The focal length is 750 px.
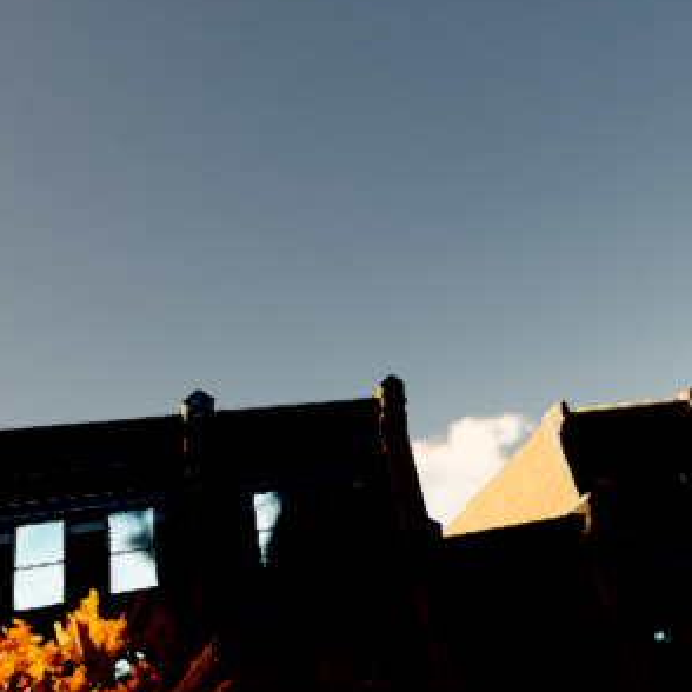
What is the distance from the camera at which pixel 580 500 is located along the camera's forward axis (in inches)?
814

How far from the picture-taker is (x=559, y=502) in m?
22.7

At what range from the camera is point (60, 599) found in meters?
17.3

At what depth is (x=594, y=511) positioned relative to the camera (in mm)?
19941

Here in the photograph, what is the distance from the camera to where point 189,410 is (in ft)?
62.7

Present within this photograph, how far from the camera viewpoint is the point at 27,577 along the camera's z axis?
17.4 metres

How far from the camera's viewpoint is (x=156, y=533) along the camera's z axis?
1838 cm

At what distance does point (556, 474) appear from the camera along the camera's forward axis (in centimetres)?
2268
